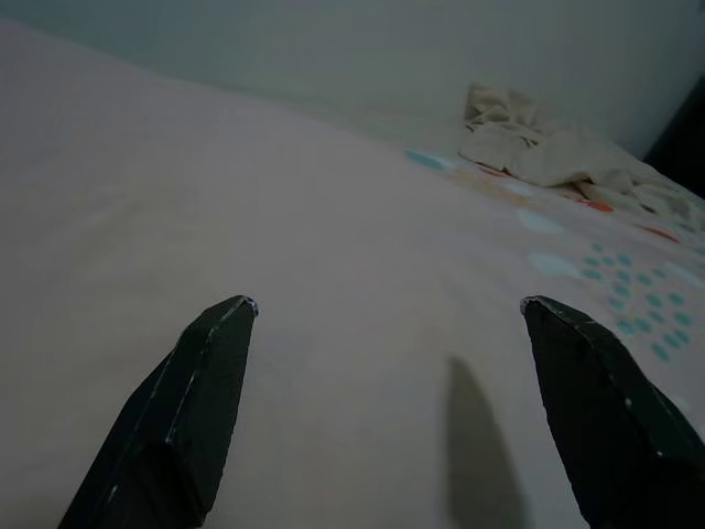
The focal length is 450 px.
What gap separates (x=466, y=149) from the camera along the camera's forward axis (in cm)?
82.9

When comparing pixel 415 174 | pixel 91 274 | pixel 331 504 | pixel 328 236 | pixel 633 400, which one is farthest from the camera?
pixel 415 174

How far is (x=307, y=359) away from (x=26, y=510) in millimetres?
66

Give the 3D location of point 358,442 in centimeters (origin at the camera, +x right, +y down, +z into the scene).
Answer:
(0.1, 4.3, 11.2)

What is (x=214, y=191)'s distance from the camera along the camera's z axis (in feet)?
0.59

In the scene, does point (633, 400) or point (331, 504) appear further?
point (331, 504)

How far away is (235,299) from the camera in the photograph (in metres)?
0.11

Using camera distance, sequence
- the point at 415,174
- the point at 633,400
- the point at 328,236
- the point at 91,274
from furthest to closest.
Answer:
1. the point at 415,174
2. the point at 328,236
3. the point at 91,274
4. the point at 633,400

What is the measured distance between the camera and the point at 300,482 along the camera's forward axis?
0.10 metres

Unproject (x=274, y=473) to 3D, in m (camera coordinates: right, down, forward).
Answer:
(-0.018, 0.046, 0.101)

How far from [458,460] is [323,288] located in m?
0.07

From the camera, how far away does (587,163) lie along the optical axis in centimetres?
84.4

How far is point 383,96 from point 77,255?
32.88 inches

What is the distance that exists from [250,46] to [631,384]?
885 millimetres

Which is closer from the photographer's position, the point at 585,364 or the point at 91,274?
the point at 585,364

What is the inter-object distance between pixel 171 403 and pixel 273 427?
0.04 metres

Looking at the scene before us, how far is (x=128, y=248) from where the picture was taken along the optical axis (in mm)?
145

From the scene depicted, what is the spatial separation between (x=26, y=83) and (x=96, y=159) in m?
0.08

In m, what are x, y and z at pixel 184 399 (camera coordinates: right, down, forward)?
(-0.027, 0.021, 0.071)

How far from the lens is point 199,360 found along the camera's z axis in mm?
77

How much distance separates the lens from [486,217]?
21.9 centimetres

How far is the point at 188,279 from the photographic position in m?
0.14
